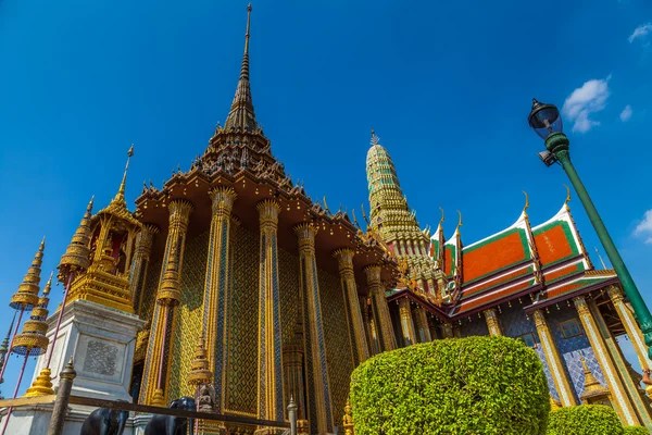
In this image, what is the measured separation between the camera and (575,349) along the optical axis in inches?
713

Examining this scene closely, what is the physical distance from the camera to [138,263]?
1225 cm

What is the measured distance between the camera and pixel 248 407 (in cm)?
1001

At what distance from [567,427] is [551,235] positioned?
15728 mm

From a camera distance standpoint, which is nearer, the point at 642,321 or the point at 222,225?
the point at 642,321

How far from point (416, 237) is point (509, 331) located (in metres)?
9.11

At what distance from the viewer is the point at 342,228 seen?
14500 millimetres

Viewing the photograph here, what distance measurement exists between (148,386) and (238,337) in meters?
2.53

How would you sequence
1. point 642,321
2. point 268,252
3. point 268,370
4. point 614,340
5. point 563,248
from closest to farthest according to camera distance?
1. point 642,321
2. point 268,370
3. point 268,252
4. point 614,340
5. point 563,248

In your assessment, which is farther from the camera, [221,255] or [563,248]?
[563,248]

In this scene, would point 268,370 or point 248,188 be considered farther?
point 248,188

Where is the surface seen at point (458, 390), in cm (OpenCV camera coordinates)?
(147, 194, 474)

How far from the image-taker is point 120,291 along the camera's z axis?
4.91 meters

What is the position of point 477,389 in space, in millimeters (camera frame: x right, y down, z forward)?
(1668, 1895, 4668)

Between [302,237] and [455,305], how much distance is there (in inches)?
500

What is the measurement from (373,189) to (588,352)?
19.3 m

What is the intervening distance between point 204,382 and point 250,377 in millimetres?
3079

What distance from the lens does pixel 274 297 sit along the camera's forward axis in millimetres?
10758

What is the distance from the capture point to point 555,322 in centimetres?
1925

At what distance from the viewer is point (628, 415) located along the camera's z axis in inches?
606

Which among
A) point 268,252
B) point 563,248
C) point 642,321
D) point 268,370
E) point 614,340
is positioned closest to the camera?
point 642,321

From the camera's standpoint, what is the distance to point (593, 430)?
8922mm

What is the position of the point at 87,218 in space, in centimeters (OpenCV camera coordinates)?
(-272, 1, 484)
